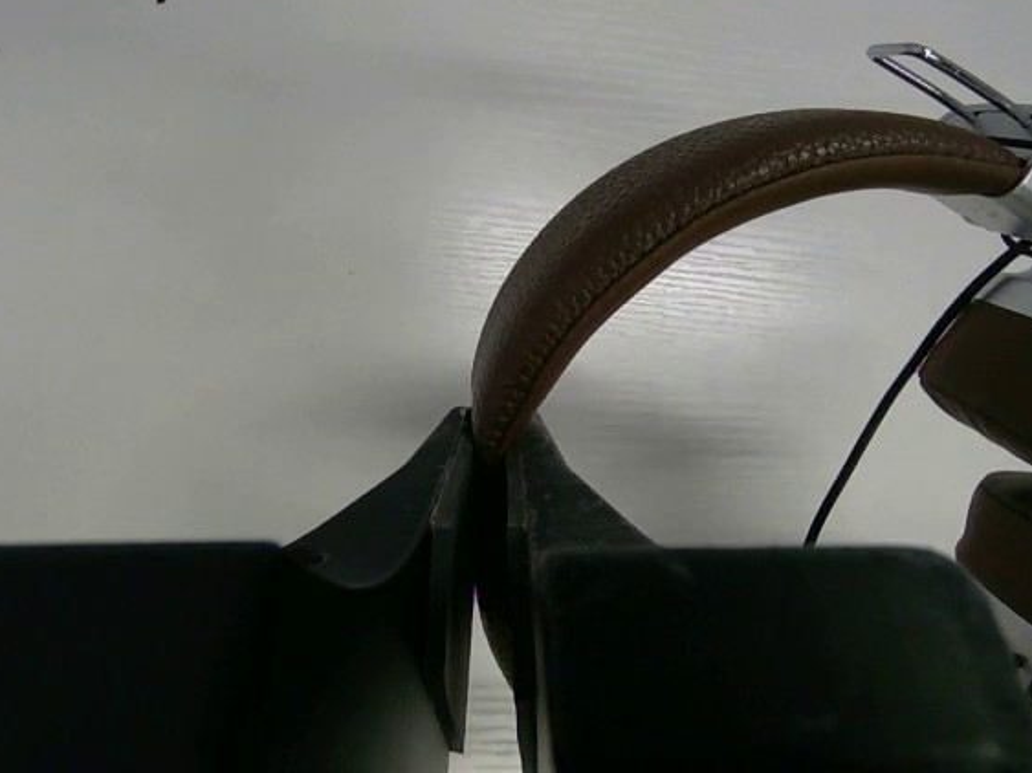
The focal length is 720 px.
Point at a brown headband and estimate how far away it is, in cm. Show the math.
Pixel: (730, 173)
Edge pixels: (477, 353), (925, 119)
Span in the image = √((925 - 477)² + (353 - 119)²) = 505 px
Physical span ≈ 8.2 cm
Depth = focal length × physical span / span in the image = 720 × 8.2 / 505 = 11.7 cm
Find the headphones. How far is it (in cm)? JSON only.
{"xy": [1016, 365], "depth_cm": 14.8}
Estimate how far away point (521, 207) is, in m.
0.279
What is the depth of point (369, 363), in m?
0.262
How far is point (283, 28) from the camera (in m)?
0.270
